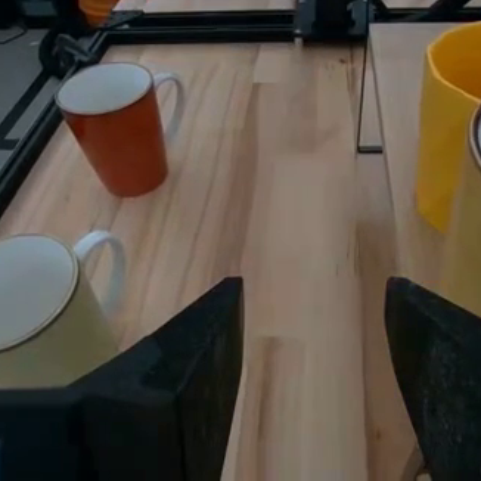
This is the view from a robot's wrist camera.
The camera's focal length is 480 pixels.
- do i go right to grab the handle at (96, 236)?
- nope
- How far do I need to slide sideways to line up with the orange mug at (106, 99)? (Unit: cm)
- left by 17.8 cm
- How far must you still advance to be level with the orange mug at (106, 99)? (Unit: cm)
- 37.4 cm
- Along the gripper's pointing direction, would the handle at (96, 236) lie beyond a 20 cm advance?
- yep
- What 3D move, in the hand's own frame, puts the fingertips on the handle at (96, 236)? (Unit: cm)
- left by 15.0 cm, down by 8.0 cm and forward by 23.9 cm
